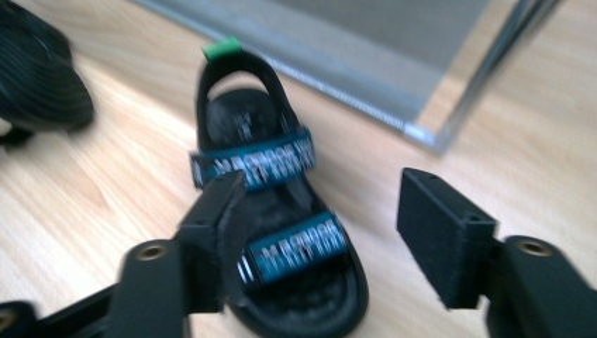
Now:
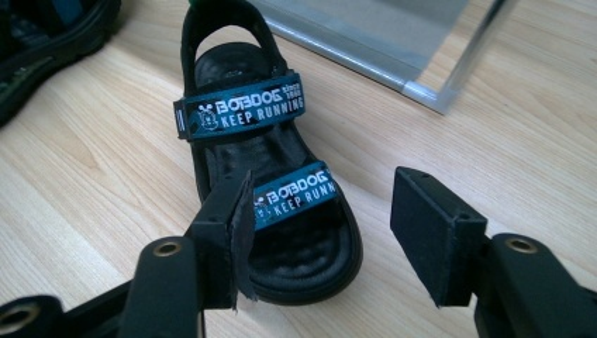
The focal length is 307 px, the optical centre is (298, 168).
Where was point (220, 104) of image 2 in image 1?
[236, 160]
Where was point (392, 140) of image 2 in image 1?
[393, 180]
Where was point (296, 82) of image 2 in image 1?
[307, 137]
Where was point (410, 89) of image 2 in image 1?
[409, 133]
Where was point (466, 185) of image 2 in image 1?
hidden
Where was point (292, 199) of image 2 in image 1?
[303, 248]
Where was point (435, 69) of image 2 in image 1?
[433, 112]
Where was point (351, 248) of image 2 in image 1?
[358, 293]
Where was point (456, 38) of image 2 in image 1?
[452, 82]
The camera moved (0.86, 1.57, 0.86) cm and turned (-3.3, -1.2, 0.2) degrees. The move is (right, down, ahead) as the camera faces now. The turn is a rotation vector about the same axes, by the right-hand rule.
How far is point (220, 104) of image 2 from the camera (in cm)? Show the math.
Match in image 1: (236, 160)
Lens distortion: small
Without the rotation = (236, 160) rotated by (3.3, 1.2, -0.2) degrees = (242, 143)
Disparity in y = 143 - 104 = 39 px
Pixels from centre = 143 - 168 = -25 px
Depth = (focal length * move down - pixels from centre * move ahead) / disparity = (307 * 1.57 - (-25) * 0.86) / 39 = (481.99 - (-21.5)) / 39 = 503.49 / 39 = 12.9 cm
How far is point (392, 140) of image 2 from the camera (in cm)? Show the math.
Match in image 1: (393, 180)
Lens distortion: small
Without the rotation = (393, 180) rotated by (3.3, 1.2, -0.2) degrees = (400, 162)
Disparity in y = 162 - 140 = 22 px
Pixels from centre = 162 - 168 = -6 px
Depth = (focal length * move down - pixels from centre * move ahead) / disparity = (307 * 1.57 - (-6) * 0.86) / 22 = (481.99 - (-5.16)) / 22 = 487.15 / 22 = 22.1 cm
